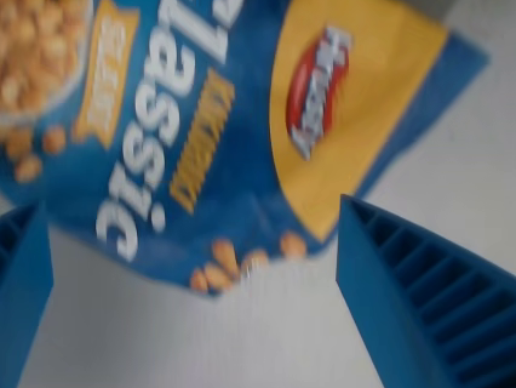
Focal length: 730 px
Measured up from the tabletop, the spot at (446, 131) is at 0 cm.
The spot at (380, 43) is 3 cm above the tabletop.
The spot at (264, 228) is 3 cm above the tabletop.
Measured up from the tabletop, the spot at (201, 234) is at 3 cm.
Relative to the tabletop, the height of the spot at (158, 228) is 2 cm.
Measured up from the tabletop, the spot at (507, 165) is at 0 cm.
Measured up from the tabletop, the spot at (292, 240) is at 3 cm.
